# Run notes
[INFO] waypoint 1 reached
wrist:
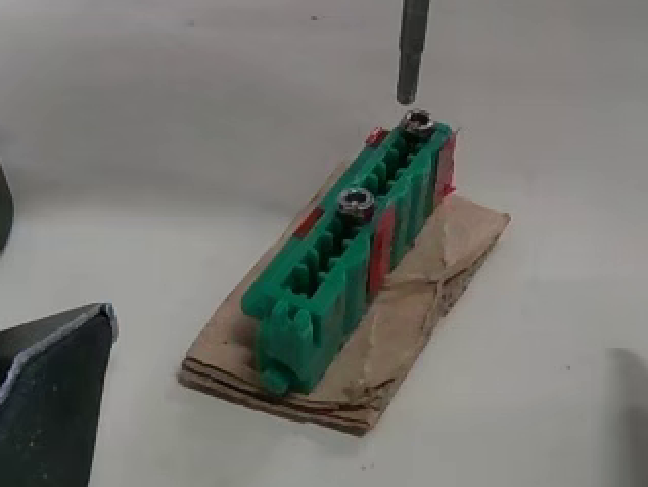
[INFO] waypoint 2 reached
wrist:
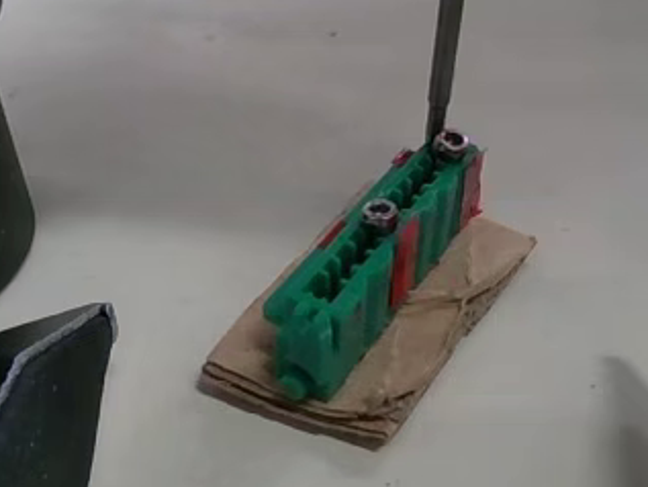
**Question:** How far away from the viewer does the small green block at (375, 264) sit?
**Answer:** 103 millimetres

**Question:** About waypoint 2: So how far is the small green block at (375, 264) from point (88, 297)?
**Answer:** 46 millimetres

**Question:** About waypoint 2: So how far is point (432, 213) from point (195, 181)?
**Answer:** 47 millimetres

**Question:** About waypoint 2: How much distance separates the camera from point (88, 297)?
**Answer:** 120 millimetres

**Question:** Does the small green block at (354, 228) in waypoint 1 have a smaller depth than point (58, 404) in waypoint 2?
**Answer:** no

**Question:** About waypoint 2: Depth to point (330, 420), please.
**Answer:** 102 millimetres

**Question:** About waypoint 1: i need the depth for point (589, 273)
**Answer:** 121 millimetres

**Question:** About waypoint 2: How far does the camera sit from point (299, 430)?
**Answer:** 102 millimetres

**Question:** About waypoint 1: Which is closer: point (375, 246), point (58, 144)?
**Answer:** point (375, 246)

